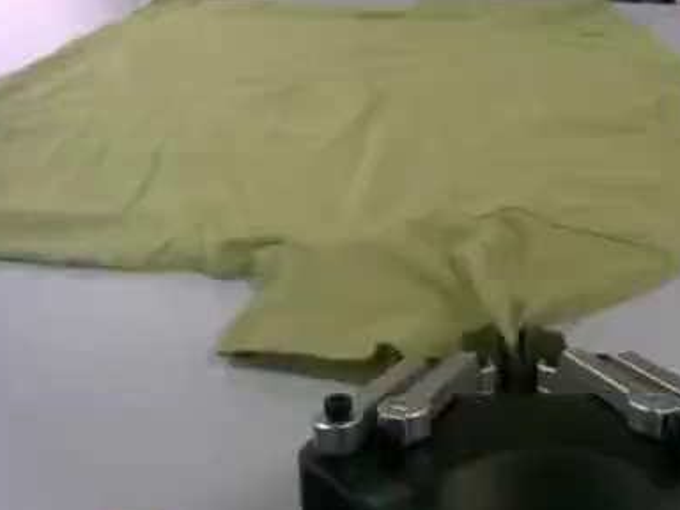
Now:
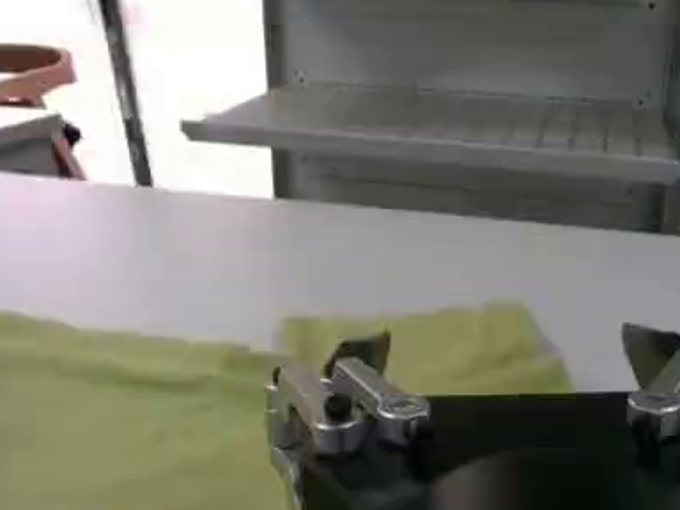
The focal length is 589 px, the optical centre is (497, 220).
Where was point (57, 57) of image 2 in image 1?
out of view
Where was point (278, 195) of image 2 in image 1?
hidden
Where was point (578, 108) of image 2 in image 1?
out of view
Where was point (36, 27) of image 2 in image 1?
out of view
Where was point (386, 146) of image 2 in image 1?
out of view
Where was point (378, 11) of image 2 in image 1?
out of view
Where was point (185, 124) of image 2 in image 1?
out of view
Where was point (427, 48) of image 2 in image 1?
out of view
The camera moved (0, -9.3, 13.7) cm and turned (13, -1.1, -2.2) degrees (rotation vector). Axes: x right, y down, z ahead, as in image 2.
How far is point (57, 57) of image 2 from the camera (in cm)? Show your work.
Same point in image 1: out of view, so can't triangulate
Depth by eye ≈ 169.3 cm
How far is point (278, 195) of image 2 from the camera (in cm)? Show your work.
Same point in image 1: hidden, so can't triangulate
Depth by eye ≈ 147.0 cm
